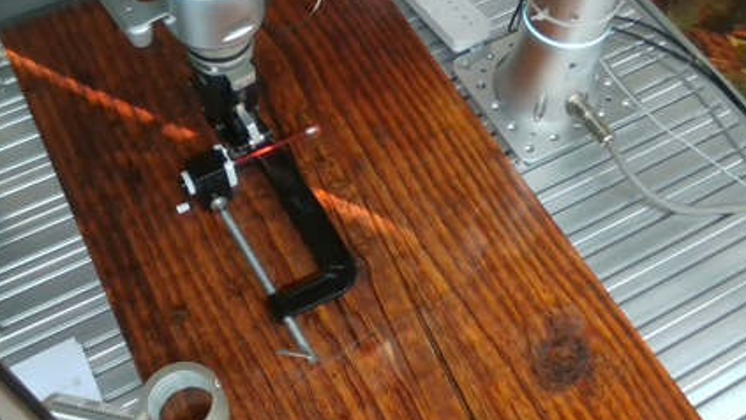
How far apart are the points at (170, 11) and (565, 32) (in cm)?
56.7
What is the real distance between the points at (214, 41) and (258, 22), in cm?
4.8
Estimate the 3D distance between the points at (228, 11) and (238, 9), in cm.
1.1
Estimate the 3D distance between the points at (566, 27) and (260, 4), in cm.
48.4
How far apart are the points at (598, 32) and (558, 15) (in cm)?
7.1
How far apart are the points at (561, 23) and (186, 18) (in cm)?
54.7
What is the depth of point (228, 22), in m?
0.738
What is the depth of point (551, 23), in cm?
108.4
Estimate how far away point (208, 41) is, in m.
0.755
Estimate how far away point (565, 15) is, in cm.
106.1
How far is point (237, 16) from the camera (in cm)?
73.8
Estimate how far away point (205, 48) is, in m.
0.763
